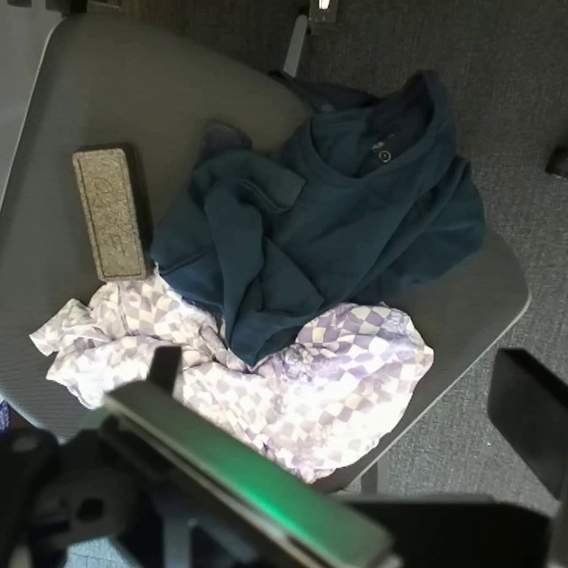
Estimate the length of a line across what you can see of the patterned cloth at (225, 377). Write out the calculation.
Physical size ≈ 37.1 cm
Endpoints: (43, 353), (407, 402)
Size in the image = sqrt((407 - 43)^2 + (402 - 353)^2) = 367 px
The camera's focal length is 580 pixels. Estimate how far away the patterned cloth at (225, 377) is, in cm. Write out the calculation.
Distance = focal length * physical size / size in the image = 580 * 37.1 / 367 = 58.6 cm
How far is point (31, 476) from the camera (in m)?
0.095
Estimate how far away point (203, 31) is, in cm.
121.0
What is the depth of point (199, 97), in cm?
48.9
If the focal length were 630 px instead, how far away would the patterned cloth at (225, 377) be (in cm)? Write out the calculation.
Distance = focal length * physical size / size in the image = 630 * 37.1 / 367 = 63.7 cm
